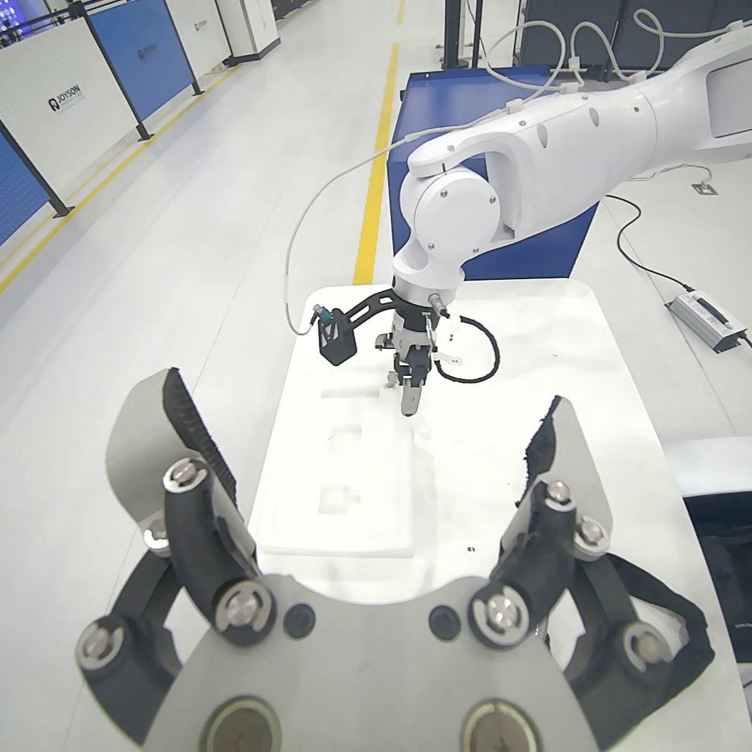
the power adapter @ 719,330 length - 0.28 m
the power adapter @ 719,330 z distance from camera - 1.23 m
